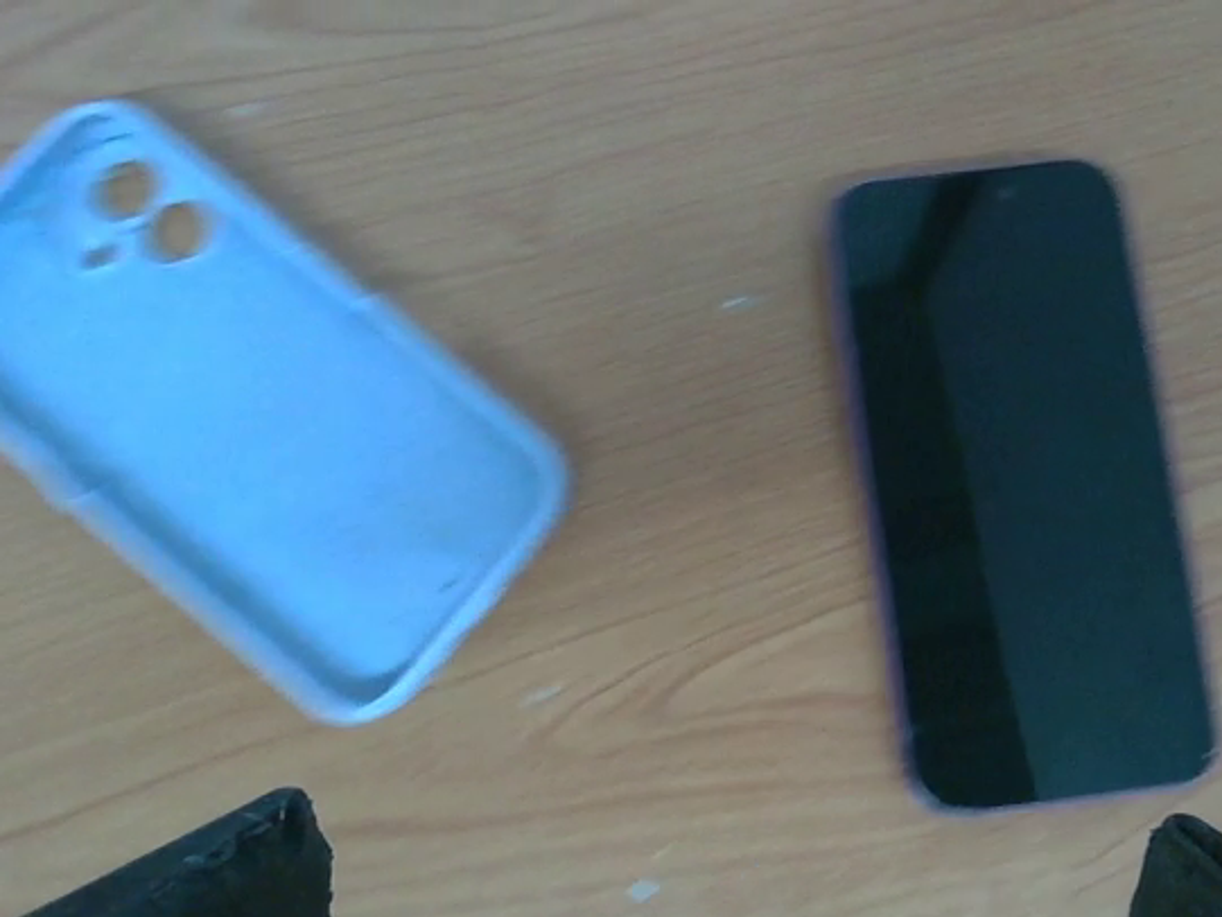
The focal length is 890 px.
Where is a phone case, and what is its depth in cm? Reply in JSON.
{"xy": [229, 407], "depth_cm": 20.3}
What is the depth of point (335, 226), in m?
0.214
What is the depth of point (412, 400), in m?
0.203
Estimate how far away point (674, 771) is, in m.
0.198
